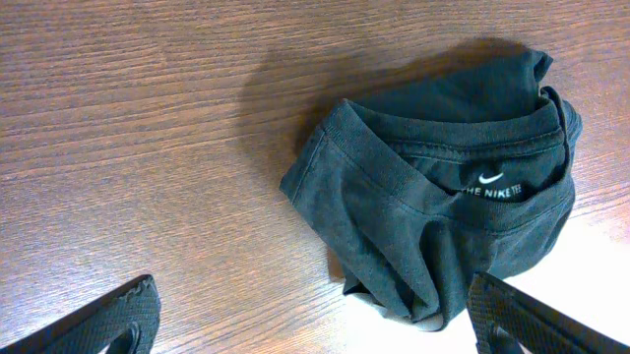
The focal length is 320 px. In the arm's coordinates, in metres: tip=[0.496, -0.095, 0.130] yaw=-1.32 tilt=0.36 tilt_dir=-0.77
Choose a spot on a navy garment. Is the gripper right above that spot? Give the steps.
Navy garment: pixel (427, 183)
Going straight down, the gripper lands at: (253, 176)
Gap right in the picture ~ 0.094 m
Gap up in the picture ~ 0.005 m (measured in the arm's xy plane; from this camera angle, the point appears below the landing spot)
Picture right, in the arm's axes = (cos(yaw), sin(yaw)) = (cos(-1.32), sin(-1.32)) = (0.248, -0.969)
Picture up, in the arm's axes = (-sin(yaw), cos(yaw)) = (0.969, 0.248)
Move = gap right * picture right + gap up * picture up = 0.094 * (0.248, -0.969) + 0.005 * (0.969, 0.248) = (0.028, -0.090) m
New position = tip + move = (0.496, -0.095) + (0.028, -0.090) = (0.524, -0.185) m
Length of the move = sqrt(0.028**2 + (-0.090)**2) = 0.094 m
Lined up (within 0.02 m)? 0.094 >= 0.02, so no
